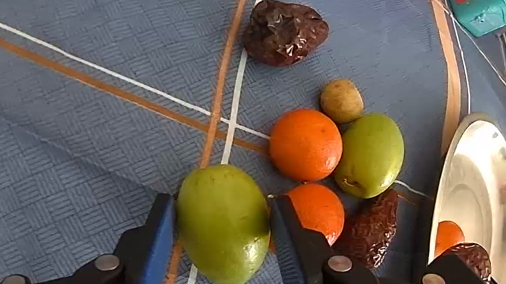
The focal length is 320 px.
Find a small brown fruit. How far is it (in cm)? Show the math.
Position in the image: (342, 103)
Edge pixels: (332, 81), (349, 122)
Size in pixels = √((349 − 332)² + (122 − 81)²) = 44 px
Actual size ≈ 2.5 cm
Depth = focal length × actual size / size in pixels = 320 × 2.5 / 44 = 18.2 cm
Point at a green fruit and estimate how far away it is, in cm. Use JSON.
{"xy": [220, 206], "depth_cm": 11.4}
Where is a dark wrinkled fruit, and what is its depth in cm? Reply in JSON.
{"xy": [281, 33], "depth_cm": 15.1}
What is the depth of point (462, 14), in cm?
29.3
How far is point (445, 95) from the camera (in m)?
0.23
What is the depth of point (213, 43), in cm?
16.5
